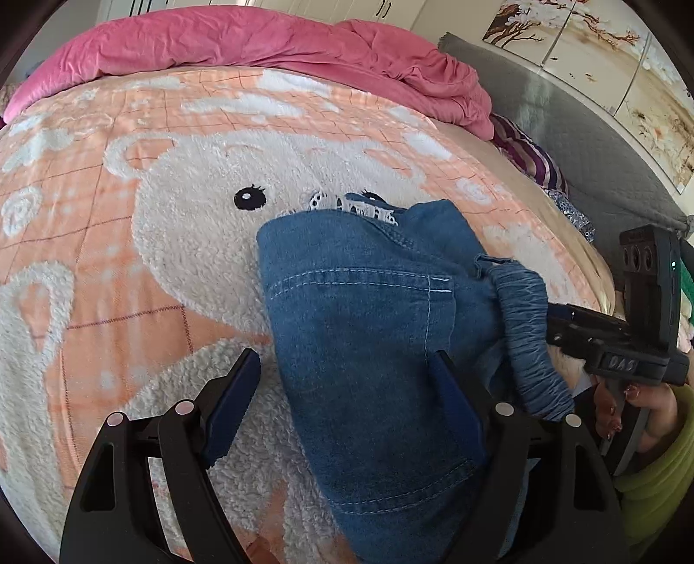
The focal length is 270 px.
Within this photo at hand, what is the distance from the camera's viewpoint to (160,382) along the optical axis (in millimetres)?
92

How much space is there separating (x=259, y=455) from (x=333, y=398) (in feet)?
0.149

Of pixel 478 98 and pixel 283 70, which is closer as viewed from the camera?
pixel 283 70

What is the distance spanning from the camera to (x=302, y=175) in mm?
229

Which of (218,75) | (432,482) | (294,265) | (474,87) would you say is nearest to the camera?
(432,482)

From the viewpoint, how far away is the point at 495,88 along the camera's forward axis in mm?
1133

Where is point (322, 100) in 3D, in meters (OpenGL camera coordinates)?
(-0.037, 0.321, -0.382)

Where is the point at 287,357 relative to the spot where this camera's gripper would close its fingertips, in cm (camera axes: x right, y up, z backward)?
(-2.2, 0.6, 2.9)

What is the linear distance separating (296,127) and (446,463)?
1.163 feet

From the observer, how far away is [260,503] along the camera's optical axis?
80mm

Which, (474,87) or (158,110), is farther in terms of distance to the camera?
(474,87)

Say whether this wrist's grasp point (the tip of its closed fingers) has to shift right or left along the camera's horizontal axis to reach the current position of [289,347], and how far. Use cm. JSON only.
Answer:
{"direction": "left", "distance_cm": 2.1}

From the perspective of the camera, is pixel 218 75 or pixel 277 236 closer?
pixel 277 236

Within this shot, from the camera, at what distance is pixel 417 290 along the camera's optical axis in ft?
0.362

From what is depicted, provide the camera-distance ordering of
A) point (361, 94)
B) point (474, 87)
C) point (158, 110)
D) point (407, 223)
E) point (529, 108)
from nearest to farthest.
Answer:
point (407, 223), point (158, 110), point (361, 94), point (474, 87), point (529, 108)

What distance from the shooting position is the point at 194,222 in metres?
0.152

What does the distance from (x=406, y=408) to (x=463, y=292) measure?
0.061 metres

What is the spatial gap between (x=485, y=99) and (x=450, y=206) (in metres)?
1.186

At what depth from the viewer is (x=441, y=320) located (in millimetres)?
109

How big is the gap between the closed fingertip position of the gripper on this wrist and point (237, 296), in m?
0.062

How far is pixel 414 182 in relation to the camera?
30.2 cm

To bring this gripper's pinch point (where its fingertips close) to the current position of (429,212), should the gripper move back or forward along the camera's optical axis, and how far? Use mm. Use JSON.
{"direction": "forward", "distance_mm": 67}

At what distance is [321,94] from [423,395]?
52.1 cm

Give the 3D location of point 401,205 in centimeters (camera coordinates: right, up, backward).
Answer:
(5.8, 8.1, -25.6)

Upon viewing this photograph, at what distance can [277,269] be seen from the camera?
0.389 ft

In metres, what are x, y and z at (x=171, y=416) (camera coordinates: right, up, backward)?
(-0.053, -0.040, -0.062)

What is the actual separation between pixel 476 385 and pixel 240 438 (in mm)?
96
